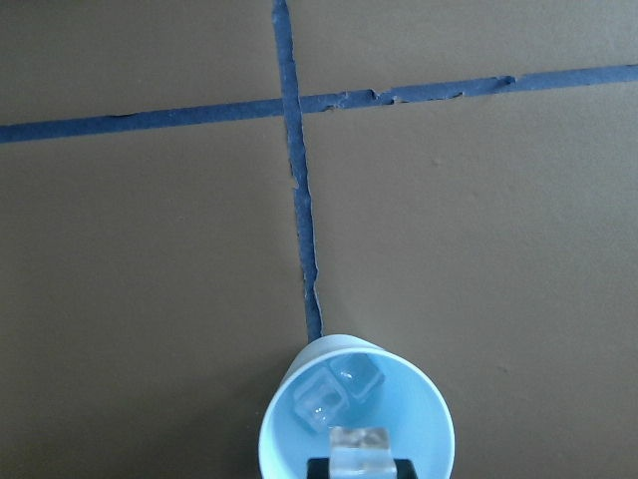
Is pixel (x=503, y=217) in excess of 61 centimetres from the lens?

No

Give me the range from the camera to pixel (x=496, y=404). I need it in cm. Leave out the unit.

26.7

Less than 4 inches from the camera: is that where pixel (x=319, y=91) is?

No

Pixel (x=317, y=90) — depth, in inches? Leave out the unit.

10.4

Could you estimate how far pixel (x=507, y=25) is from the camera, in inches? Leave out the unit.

10.6

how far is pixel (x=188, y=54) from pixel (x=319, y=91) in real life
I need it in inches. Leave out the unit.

3.0

